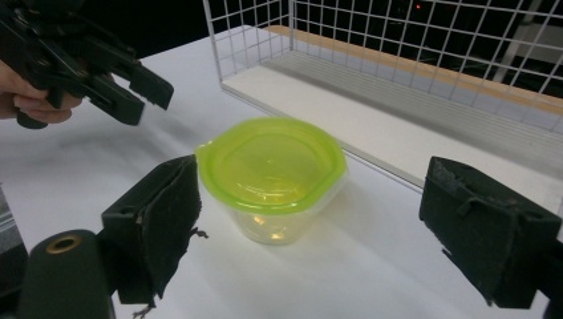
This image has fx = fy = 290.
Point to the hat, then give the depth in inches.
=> I'd need a view that shows the hat, and this one doesn't.
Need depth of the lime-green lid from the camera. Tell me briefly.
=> From the viewpoint of this photo, the lime-green lid is 8.6 inches away.
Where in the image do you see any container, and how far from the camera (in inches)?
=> (272, 193), 7.6 inches
